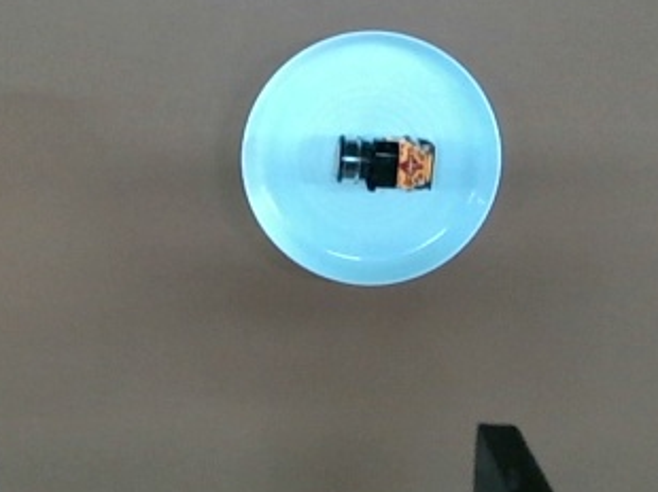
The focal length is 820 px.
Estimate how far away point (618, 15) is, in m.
0.581
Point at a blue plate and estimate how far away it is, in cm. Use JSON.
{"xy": [359, 83], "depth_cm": 59.0}
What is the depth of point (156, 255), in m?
0.622
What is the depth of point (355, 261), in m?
0.608
